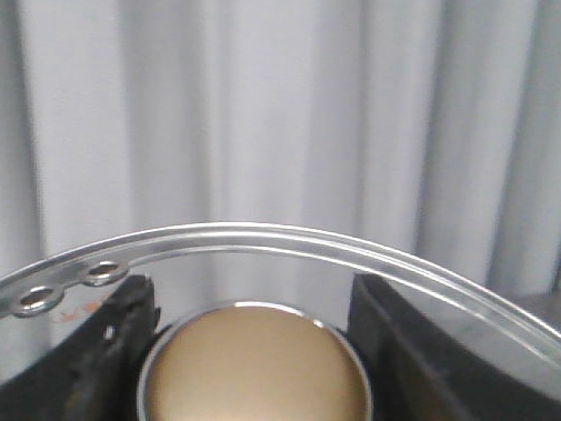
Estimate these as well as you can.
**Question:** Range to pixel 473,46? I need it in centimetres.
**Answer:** 58.9

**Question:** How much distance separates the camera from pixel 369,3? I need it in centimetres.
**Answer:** 52.7

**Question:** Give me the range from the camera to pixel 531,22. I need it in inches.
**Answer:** 22.4

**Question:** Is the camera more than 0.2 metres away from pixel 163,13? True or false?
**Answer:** True.

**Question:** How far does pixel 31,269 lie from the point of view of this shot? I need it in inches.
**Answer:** 9.2

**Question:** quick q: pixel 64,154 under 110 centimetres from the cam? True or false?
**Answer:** True.

